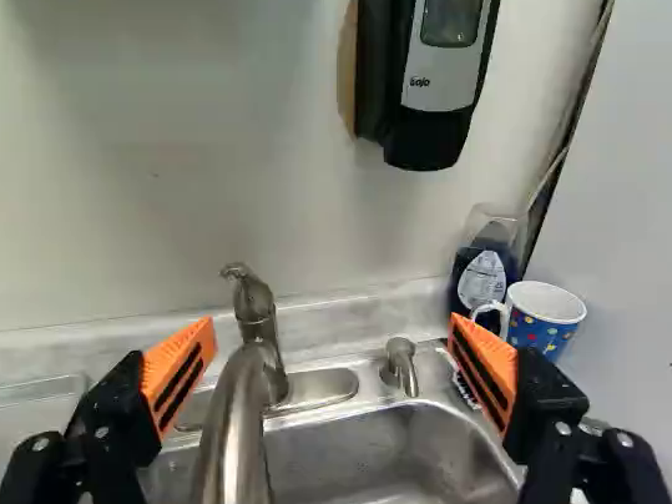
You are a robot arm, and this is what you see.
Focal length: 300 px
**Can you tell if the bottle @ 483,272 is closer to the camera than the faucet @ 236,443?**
no

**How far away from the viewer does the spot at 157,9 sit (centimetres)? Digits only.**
28.1

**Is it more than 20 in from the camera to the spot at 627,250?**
no

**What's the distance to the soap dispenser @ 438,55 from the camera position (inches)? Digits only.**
10.7

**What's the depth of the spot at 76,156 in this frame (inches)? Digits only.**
12.8

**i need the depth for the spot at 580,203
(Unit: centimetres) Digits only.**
38.2

